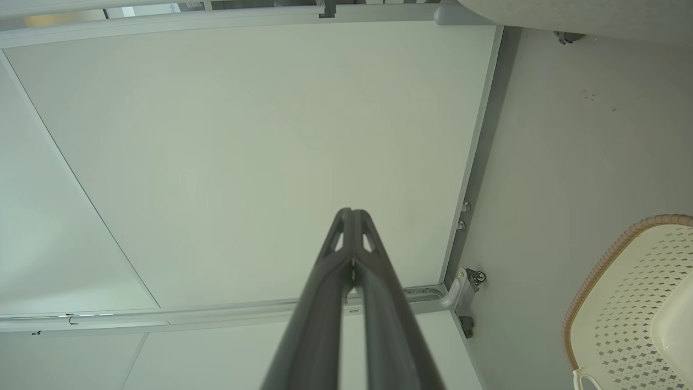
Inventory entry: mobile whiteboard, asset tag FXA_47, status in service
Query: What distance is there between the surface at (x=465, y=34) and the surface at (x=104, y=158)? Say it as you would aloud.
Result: Forty inches.
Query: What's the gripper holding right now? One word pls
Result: Nothing
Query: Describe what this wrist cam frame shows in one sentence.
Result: A grey gripper points toward large white panels in metal frames on castors, with a cream perforated basket off to one side on a grey floor.
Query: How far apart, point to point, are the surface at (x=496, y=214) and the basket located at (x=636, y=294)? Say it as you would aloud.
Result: Nineteen inches.
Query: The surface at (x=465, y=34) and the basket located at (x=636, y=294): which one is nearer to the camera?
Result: The basket located at (x=636, y=294).
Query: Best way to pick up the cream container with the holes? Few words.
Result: Grip the rim, lift gently
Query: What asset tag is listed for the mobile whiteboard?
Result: The listed asset tag is FXA_47.
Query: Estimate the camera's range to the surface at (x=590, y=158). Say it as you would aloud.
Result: Twenty inches.
